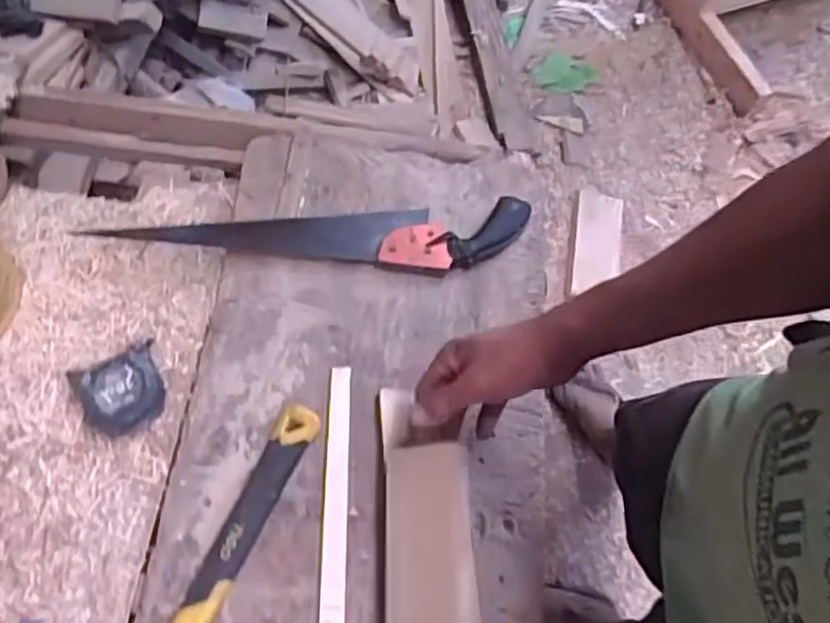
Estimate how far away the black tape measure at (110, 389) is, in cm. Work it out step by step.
Endpoints: (81, 413), (163, 378)
Physical size ≈ 9.1 cm
Apparent size = √((163 − 81)² + (413 − 378)²) = 89 px
Focal length ≈ 670 px
Depth = focal length × physical size ÷ apparent size = 670 × 9.1 ÷ 89 = 68.5 cm
